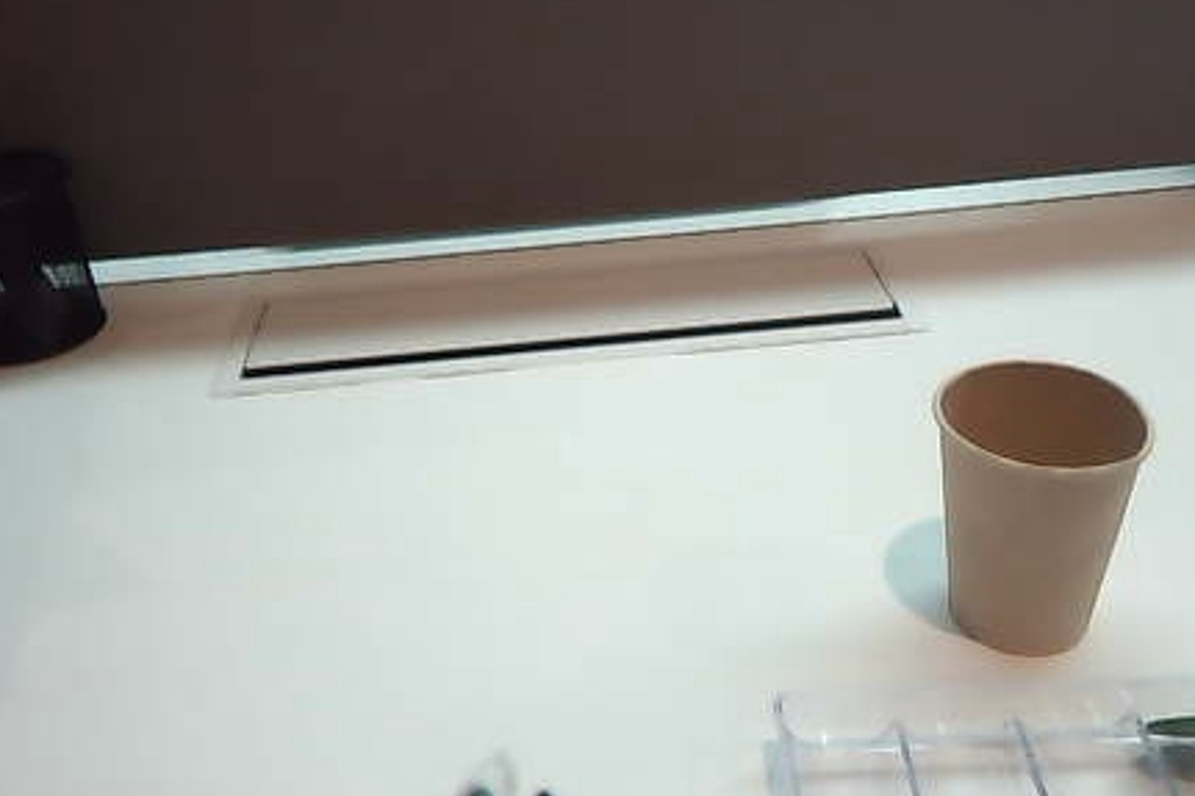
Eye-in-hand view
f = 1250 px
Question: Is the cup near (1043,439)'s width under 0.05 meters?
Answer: Nope

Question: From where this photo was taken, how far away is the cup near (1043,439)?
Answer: ~49 centimeters

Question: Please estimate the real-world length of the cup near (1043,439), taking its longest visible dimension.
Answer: ~11 centimeters

